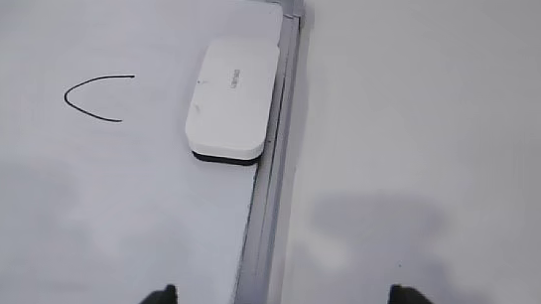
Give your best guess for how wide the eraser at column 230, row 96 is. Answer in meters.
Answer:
0.061 m
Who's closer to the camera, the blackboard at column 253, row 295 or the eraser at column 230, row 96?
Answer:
the blackboard
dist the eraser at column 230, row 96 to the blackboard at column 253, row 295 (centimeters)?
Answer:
15.8 cm
